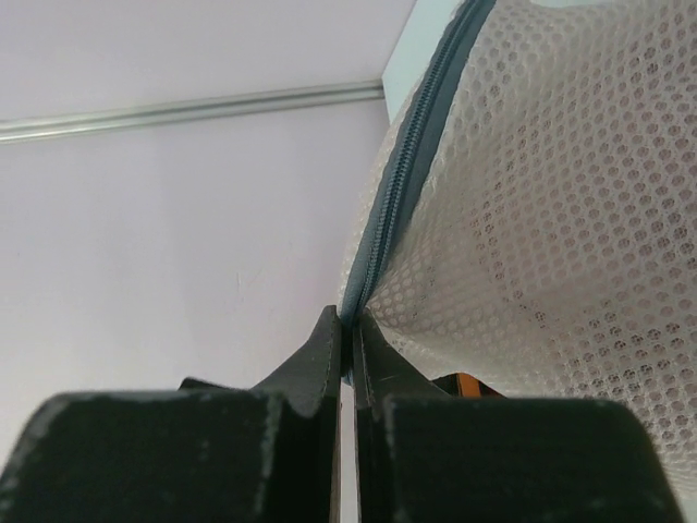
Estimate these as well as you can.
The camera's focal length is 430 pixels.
### For this image, determine the depth of point [301, 70]. In m, please. Leave out the unit.
0.715

### depth from camera for point [124, 21]
In m, please. Leave out the unit.
0.518

### Work out how far point [150, 120] is from the camera's viewpoint. In m, please. Leave out the unit.
0.771

### How far into the scene is point [158, 148], counting from the camera (m)? Leave out the unit.
0.784

### Depth of point [60, 203] from the viewer (m)? Leave out the unit.
0.760

